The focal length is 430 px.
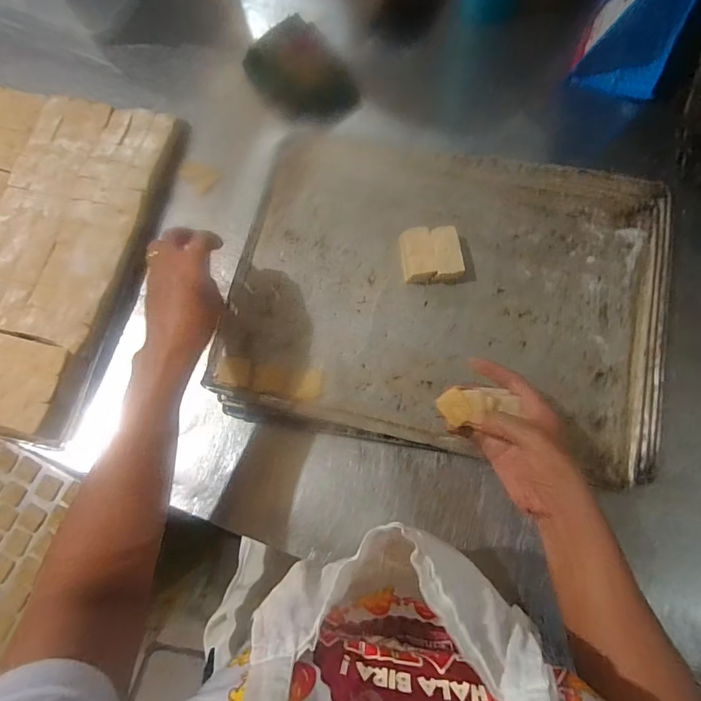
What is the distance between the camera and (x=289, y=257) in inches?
19.85

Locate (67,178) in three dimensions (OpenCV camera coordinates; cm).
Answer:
(-35.4, -21.6, 54.2)

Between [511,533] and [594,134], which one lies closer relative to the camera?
[511,533]

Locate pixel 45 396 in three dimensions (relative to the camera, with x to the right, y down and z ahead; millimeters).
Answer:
(-339, 51, 480)

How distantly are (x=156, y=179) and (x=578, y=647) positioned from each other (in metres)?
0.65

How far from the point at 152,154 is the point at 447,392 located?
1.564ft

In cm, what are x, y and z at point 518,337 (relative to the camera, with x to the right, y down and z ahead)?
(18.3, -1.4, 47.3)

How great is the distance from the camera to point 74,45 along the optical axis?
62.2 cm

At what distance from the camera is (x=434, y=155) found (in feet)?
1.72

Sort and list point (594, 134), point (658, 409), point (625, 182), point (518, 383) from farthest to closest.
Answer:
point (594, 134) > point (625, 182) > point (658, 409) > point (518, 383)

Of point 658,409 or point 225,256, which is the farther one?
point 225,256

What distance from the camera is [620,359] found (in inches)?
17.97

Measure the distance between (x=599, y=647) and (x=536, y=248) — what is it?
0.38 m

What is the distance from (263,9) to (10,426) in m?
0.64

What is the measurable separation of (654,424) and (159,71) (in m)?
0.77

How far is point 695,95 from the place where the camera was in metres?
0.49

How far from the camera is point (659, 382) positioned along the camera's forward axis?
1.484 ft

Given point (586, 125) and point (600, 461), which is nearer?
point (600, 461)

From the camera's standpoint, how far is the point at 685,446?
1.512 feet

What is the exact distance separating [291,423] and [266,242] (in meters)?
0.21

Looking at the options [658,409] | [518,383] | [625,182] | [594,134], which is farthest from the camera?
[594,134]

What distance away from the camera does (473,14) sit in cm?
59.0

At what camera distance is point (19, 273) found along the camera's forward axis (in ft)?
1.69
